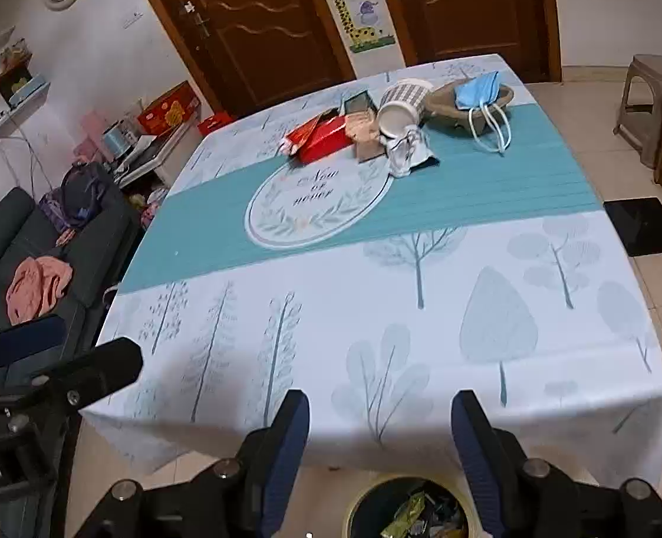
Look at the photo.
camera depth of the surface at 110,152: 2.13 meters
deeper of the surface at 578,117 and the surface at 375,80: The surface at 578,117
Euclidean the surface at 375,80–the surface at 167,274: 0.50 meters
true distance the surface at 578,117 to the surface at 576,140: 0.23 meters
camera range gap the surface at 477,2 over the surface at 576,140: 0.28 meters
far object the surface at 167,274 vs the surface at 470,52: The surface at 470,52
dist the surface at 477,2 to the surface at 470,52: 0.35 meters
